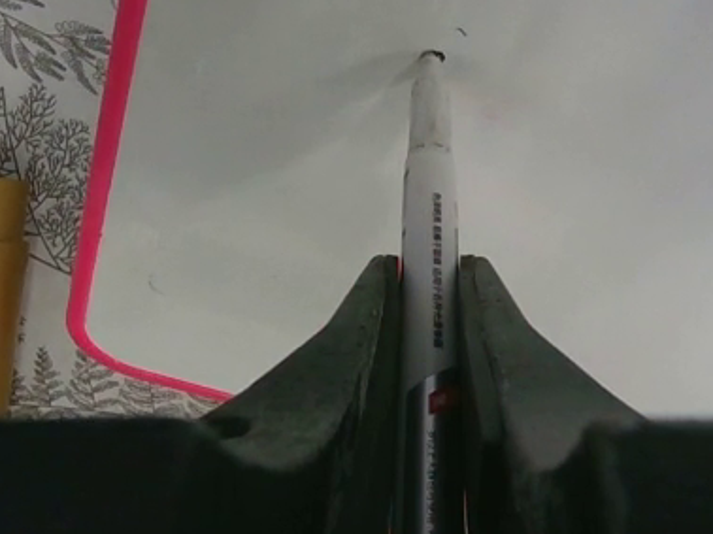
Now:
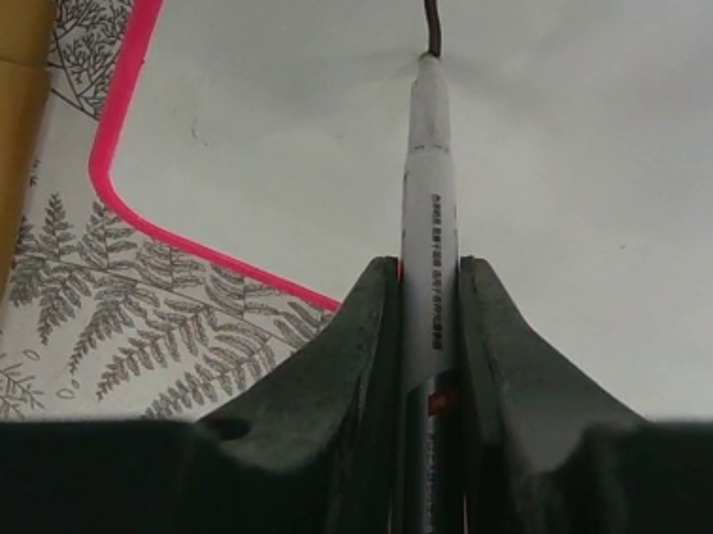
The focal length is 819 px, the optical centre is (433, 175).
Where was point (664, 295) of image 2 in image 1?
hidden
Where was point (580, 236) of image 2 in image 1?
hidden
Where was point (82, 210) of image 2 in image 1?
[65, 358]
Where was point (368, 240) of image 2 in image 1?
hidden
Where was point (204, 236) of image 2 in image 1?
[175, 370]
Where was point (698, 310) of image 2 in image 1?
[614, 384]
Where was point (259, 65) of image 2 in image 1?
[198, 227]
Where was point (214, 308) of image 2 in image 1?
hidden
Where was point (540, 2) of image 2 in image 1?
hidden
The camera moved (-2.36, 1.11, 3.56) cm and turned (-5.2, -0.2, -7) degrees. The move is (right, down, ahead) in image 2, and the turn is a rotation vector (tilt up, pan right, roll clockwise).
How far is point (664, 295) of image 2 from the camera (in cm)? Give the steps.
Match in image 1: hidden, so can't triangulate
Depth by eye ≈ 22.9 cm
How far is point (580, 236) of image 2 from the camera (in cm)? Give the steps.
Match in image 1: hidden, so can't triangulate
Depth by eye ≈ 21.5 cm
